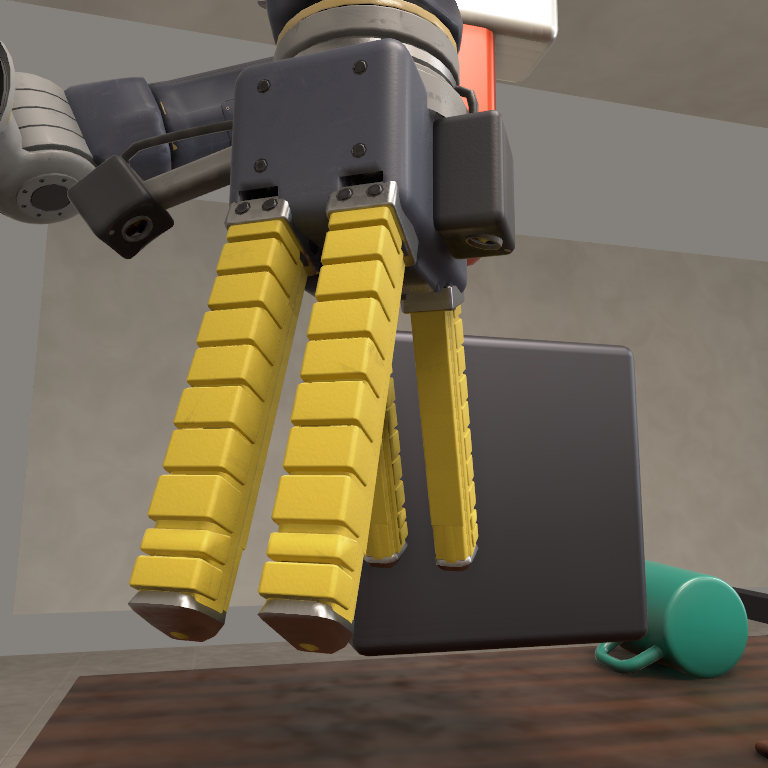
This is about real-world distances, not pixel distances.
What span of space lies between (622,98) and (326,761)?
14.516 feet

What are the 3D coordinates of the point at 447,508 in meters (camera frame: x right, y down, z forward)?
(0.024, 0.047, 0.252)

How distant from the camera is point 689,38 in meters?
3.507

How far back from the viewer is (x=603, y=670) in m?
0.584

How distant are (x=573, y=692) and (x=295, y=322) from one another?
45.9 centimetres

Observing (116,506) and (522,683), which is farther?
(116,506)

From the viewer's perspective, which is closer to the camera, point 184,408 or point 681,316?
point 184,408

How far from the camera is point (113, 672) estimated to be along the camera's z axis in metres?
3.325

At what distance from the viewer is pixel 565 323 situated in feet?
20.463

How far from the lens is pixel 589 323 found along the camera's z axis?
20.676 feet

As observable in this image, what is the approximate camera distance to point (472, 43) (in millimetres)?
434

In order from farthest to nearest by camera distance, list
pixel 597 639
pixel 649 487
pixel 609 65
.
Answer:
pixel 649 487
pixel 609 65
pixel 597 639

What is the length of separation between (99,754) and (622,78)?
4.293 meters

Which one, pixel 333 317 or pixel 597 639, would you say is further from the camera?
pixel 597 639

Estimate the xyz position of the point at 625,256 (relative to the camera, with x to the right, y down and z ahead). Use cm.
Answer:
(238.4, -125.9, 651.5)

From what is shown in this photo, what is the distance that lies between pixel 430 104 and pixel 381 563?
6.74 inches

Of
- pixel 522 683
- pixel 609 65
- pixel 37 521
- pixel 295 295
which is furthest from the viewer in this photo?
pixel 37 521

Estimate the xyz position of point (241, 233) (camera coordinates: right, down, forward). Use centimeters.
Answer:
(-3.8, -4.0, 17.8)

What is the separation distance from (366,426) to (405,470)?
18.3 centimetres

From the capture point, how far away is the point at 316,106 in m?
0.179

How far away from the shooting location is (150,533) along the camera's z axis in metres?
0.142

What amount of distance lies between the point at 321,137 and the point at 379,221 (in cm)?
3.2

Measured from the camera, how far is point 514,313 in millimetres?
6119
